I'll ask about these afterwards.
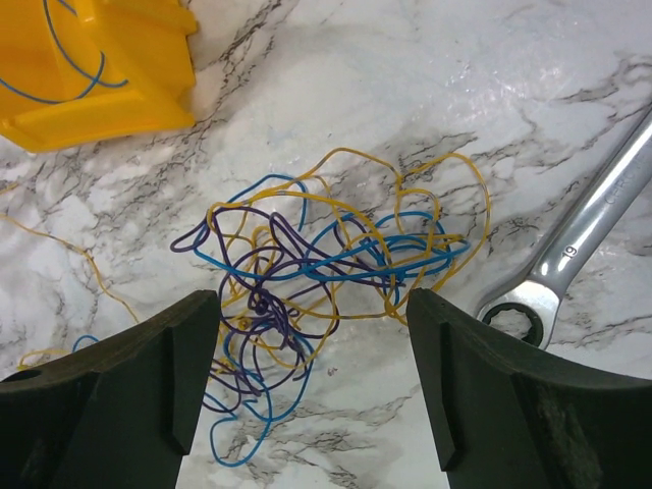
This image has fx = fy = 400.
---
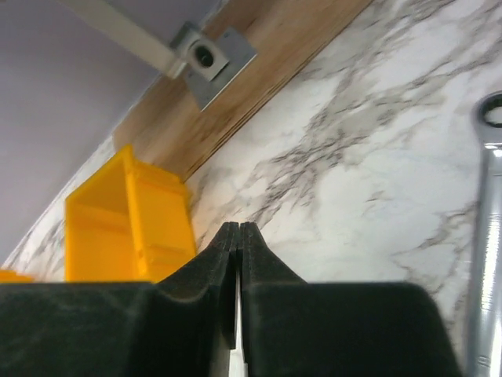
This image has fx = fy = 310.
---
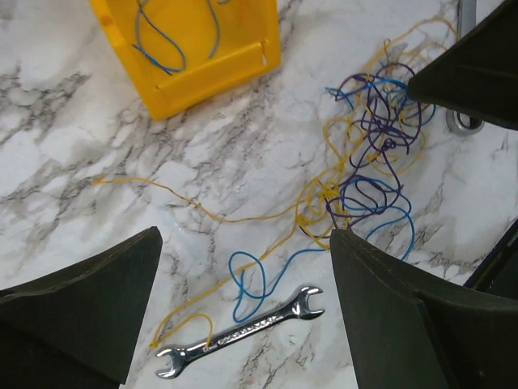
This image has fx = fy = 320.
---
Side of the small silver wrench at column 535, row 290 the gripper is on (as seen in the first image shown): left
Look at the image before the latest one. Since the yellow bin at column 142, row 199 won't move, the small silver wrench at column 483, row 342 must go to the left in the image to meet it.
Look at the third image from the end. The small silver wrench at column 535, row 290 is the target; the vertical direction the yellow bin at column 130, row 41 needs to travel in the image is down.
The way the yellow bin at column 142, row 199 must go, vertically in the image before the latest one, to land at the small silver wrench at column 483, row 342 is down.
